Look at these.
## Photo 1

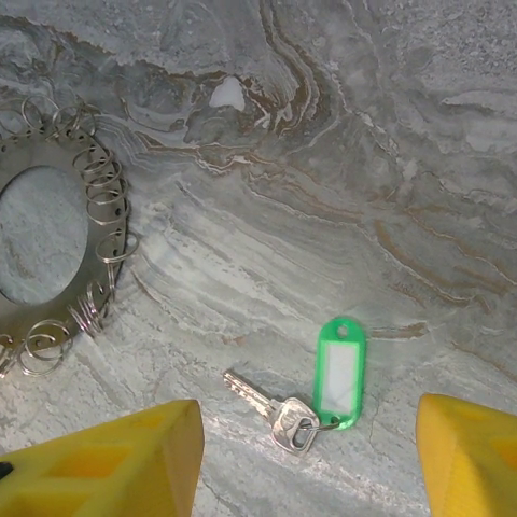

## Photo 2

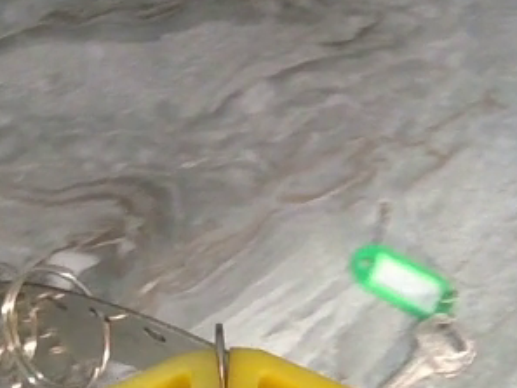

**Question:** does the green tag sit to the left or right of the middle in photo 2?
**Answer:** right

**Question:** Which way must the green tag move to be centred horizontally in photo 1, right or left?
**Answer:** left

